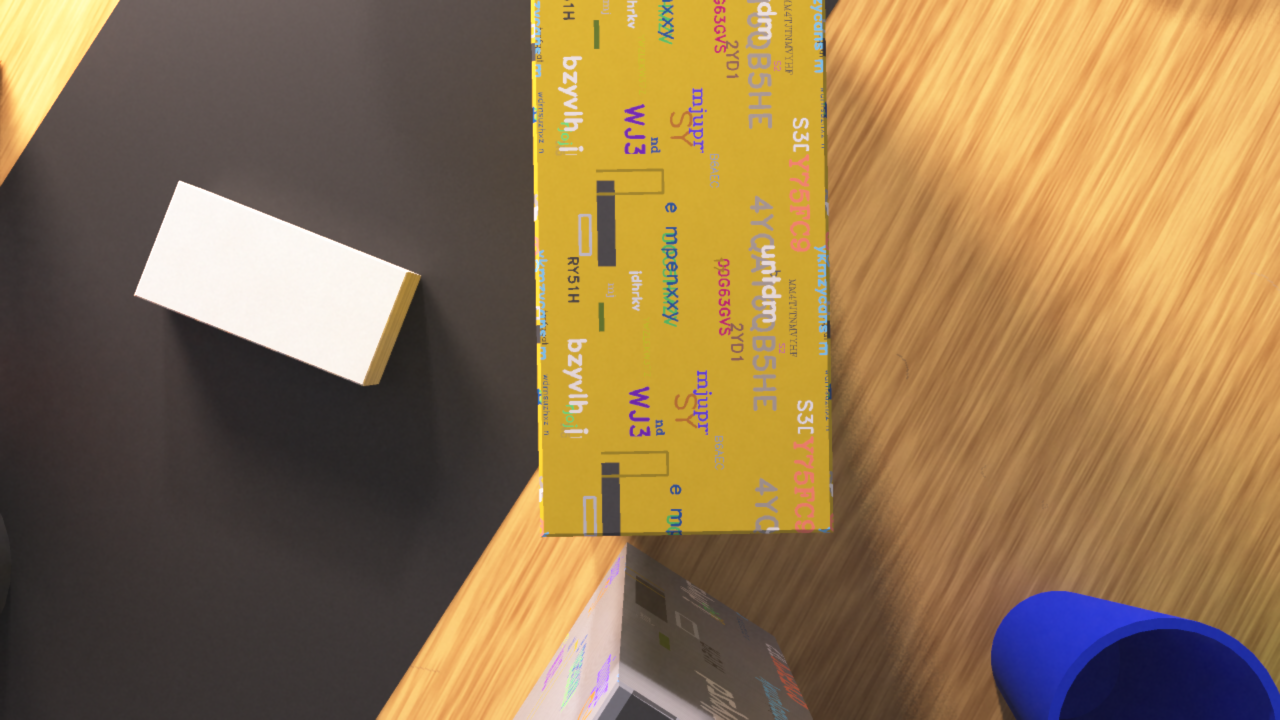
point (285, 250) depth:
49.1 centimeters
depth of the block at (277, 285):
49.1 centimeters
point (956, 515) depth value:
52.2 centimeters
